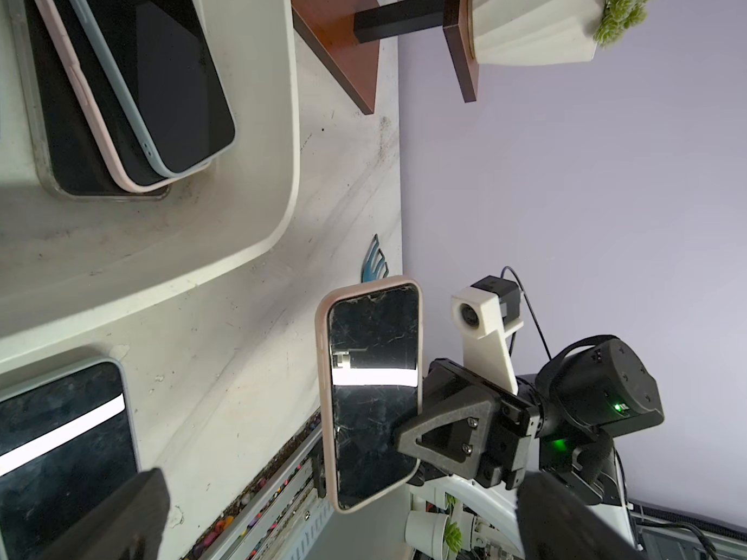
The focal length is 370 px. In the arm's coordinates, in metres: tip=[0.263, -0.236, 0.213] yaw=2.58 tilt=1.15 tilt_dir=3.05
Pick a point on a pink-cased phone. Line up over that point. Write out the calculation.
Pink-cased phone: at (82, 92)
Spot straight below the gripper: (4, 388)
Offset right in the picture ~ 0.028 m
Offset up in the picture ~ 0.140 m
Picture right, in the arm's axes = (cos(yaw), sin(yaw)) = (cos(2.58), sin(2.58)) = (-0.846, 0.533)
Picture up, in the arm's axes = (-sin(yaw), cos(yaw)) = (-0.533, -0.846)
Move = offset right * picture right + offset up * picture up = 0.028 * (-0.846, 0.533) + 0.140 * (-0.533, -0.846) = (-0.098, -0.104) m
Target = tip + move = (0.263, -0.236) + (-0.098, -0.104) = (0.165, -0.340) m
Distance to move = sqrt((-0.098)**2 + (-0.104)**2) = 0.143 m
Lined up before moving (within 0.02 m)? 0.143 >= 0.02, so no
